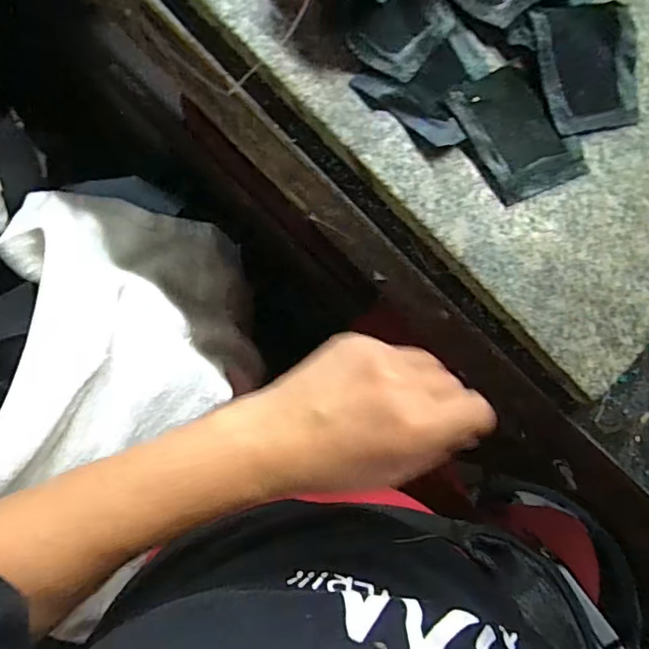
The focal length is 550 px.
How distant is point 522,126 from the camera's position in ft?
1.109

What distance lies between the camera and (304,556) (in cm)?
32.2

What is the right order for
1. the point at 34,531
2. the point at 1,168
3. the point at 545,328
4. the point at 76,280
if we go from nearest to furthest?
the point at 34,531 → the point at 545,328 → the point at 76,280 → the point at 1,168

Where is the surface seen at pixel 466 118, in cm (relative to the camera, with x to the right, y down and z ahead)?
(8.4, -12.1, 33.1)

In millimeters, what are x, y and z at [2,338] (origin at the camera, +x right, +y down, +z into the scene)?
(-222, 10, 378)

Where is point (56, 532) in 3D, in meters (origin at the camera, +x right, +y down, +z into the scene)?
(-0.129, 0.100, 0.262)

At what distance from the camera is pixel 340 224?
39.0 centimetres

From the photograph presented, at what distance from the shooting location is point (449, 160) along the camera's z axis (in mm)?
334

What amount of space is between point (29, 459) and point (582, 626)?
386mm

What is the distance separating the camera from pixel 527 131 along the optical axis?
1.109ft

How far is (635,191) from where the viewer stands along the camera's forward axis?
0.349 metres

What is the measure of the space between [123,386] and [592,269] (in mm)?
334

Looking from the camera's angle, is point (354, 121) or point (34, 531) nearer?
point (34, 531)

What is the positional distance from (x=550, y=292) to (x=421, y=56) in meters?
0.160

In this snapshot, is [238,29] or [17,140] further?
[17,140]

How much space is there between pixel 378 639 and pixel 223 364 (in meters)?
0.307

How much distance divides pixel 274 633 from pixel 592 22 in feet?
1.265

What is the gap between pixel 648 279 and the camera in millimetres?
341

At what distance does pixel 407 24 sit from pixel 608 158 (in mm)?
148

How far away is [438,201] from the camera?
1.084 ft

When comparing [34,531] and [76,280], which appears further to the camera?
[76,280]

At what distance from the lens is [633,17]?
362mm

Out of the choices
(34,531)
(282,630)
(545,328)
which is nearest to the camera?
(282,630)
